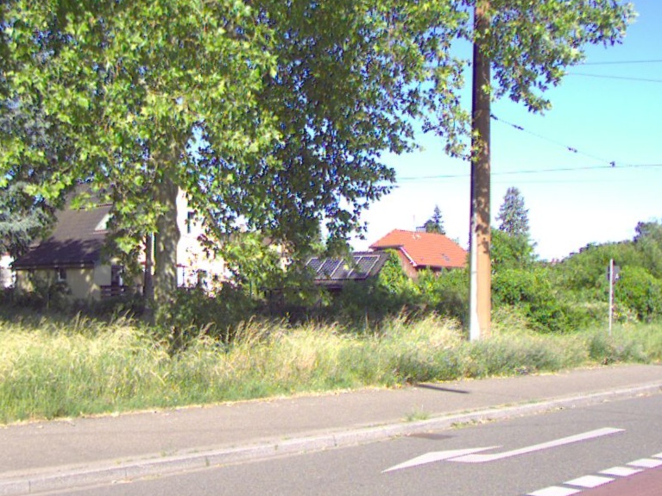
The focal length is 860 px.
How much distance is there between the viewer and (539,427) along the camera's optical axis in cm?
1136

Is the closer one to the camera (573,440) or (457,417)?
(573,440)

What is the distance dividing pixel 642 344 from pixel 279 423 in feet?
49.2

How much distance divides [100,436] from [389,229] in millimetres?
72652

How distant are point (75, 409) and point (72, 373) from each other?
642 mm

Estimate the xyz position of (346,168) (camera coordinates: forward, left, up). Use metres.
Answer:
(17.49, -0.24, 1.49)

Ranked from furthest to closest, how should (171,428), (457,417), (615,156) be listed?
(615,156), (457,417), (171,428)

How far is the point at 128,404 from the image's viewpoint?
1048 centimetres

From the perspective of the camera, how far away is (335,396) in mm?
12691

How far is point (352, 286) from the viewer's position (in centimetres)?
3734

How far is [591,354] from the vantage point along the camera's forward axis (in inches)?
833

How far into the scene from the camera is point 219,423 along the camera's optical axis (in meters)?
9.79

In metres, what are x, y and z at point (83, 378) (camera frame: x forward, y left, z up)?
(10.17, 3.03, -1.54)

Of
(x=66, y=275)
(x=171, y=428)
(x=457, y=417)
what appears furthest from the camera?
(x=66, y=275)

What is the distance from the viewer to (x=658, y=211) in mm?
78815

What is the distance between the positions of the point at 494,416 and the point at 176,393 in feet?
14.7

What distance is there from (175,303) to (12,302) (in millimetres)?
28219

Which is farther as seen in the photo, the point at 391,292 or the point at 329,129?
the point at 391,292

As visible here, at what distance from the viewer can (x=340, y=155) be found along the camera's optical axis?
17.9 m

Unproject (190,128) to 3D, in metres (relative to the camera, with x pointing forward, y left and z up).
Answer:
(15.10, 2.49, 2.04)

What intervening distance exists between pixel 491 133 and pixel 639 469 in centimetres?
1301

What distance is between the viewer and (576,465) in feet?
28.8
